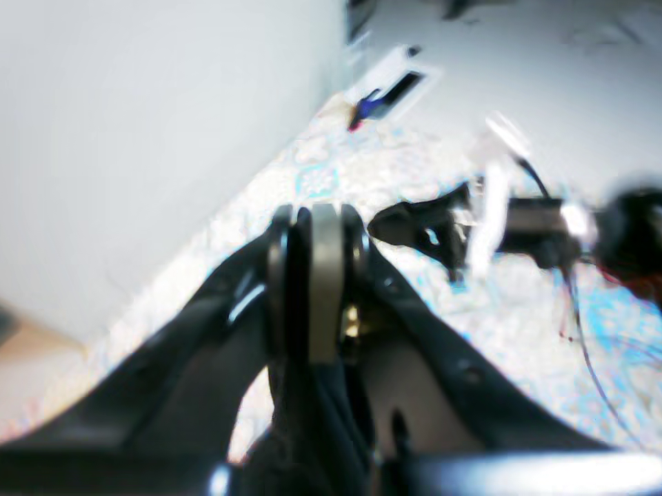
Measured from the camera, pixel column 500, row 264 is 55.1 cm away.
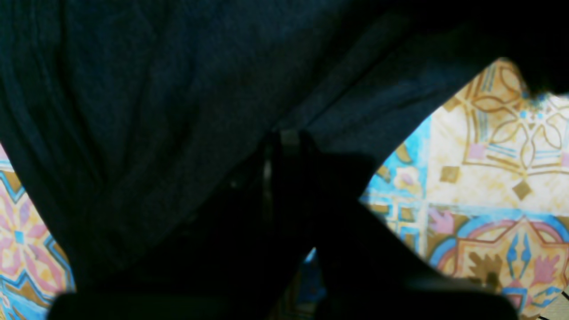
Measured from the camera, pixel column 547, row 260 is 9.6 cm away.
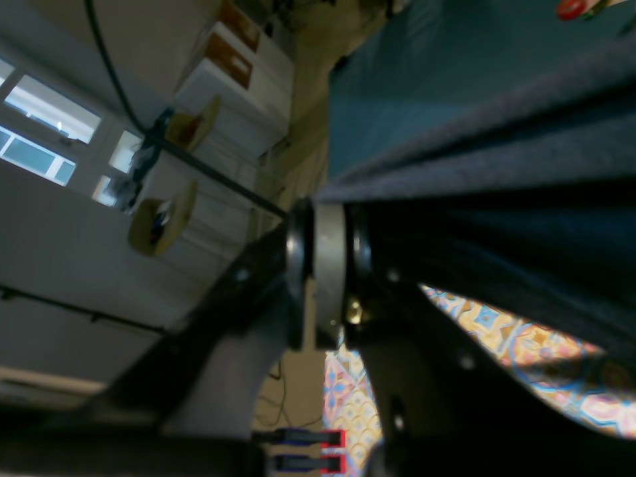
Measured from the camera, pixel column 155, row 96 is 265.1 cm away.
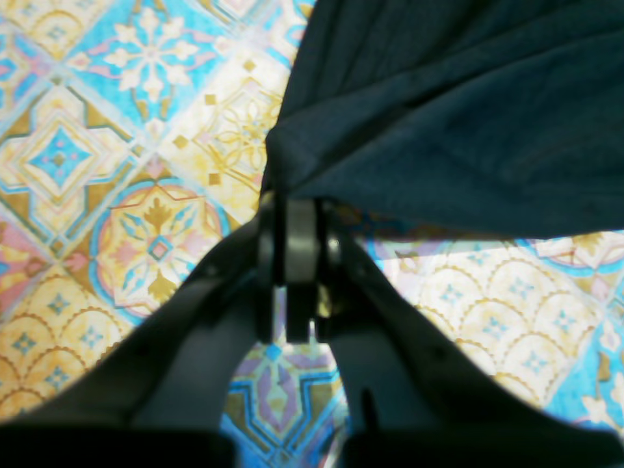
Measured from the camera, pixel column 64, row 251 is 20.5 cm away.
